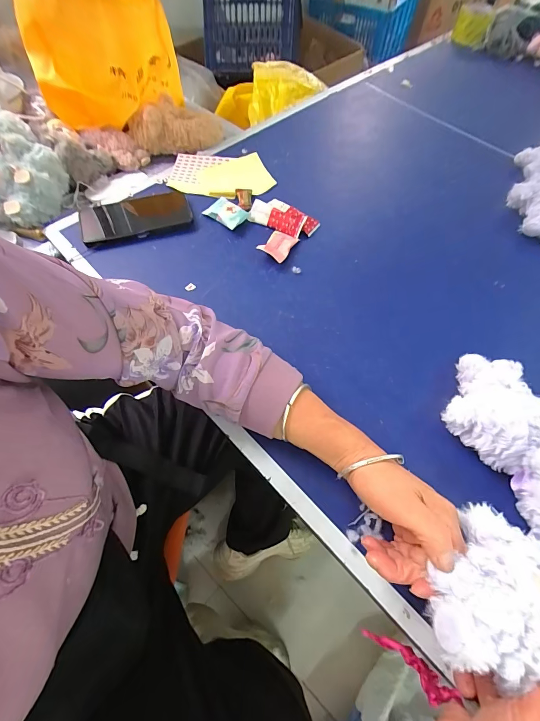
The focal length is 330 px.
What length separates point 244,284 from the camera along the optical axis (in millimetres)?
472

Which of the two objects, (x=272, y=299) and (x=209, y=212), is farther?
(x=209, y=212)

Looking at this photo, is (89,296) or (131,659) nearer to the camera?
(89,296)

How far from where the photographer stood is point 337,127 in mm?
670

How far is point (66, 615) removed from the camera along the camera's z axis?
26.3cm

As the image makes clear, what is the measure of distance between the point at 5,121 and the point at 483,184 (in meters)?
0.805

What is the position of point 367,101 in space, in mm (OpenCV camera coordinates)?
(213, -563, 721)

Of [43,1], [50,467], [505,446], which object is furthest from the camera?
[43,1]

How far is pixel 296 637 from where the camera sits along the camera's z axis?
0.715 m

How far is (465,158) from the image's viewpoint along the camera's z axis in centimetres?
63.3

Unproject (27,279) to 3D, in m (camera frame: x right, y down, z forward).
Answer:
(-0.160, -0.053, 0.218)

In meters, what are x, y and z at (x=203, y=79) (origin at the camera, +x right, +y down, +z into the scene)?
(-0.223, -0.946, 1.115)

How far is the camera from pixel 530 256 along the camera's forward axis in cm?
52.0

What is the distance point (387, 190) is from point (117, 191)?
48.0cm

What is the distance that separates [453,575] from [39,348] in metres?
0.338

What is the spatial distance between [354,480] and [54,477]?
0.243 metres

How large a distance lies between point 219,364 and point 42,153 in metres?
0.481

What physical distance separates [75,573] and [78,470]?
86 mm

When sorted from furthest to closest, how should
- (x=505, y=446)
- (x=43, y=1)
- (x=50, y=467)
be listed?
1. (x=43, y=1)
2. (x=505, y=446)
3. (x=50, y=467)

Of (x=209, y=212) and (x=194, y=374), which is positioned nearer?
(x=194, y=374)

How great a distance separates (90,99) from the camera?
56.4 centimetres

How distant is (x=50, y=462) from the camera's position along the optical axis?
0.804 feet

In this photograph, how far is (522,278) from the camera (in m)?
0.495
